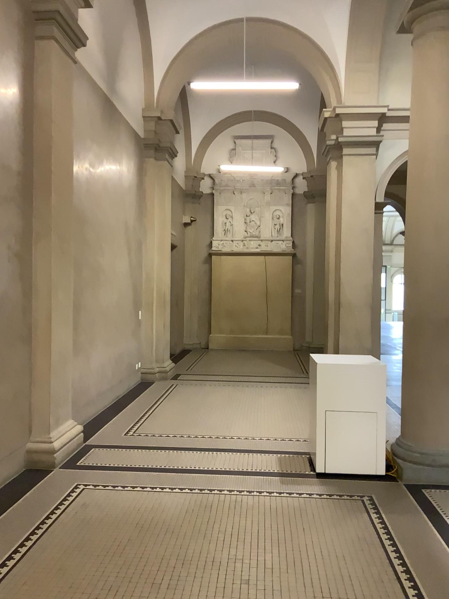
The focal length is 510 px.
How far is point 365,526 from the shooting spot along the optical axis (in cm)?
355

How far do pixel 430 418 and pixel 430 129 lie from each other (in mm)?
2541

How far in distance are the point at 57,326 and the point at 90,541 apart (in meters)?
2.11

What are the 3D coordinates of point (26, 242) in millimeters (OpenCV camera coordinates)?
(-1758, -504, 4532)

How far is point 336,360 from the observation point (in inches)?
183

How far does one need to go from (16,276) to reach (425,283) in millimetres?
3552

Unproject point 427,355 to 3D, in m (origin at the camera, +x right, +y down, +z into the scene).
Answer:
(1.78, 0.49, 4.50)

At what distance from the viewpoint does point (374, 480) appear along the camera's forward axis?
446cm

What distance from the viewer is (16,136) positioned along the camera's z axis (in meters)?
4.36

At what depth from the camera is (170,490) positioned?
4.13 meters

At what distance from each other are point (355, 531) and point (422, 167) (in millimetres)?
3035

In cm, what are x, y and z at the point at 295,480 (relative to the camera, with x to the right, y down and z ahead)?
(60, 154, 439)

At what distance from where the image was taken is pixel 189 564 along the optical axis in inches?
120

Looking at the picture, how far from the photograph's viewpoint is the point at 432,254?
4416 mm

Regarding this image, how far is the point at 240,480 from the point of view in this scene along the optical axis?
14.3 ft

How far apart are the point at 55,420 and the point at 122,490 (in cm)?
113

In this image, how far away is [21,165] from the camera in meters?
4.48

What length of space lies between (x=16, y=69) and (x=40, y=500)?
140 inches
